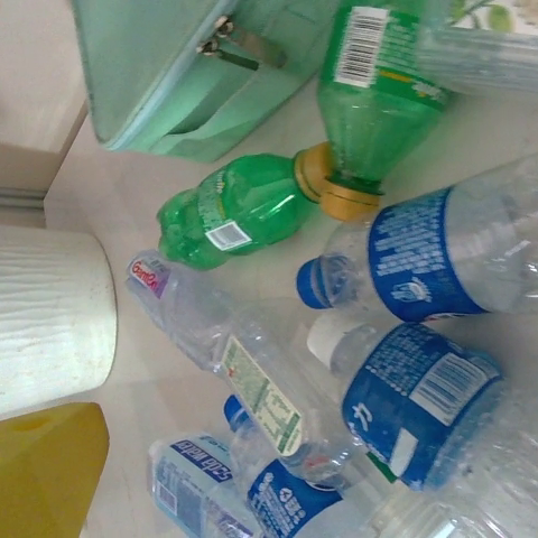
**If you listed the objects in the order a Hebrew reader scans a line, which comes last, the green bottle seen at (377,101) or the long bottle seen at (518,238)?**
The green bottle.

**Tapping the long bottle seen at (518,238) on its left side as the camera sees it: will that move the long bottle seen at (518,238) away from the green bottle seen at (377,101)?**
Yes.

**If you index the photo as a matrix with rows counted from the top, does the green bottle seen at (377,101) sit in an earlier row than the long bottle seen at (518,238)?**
Yes.

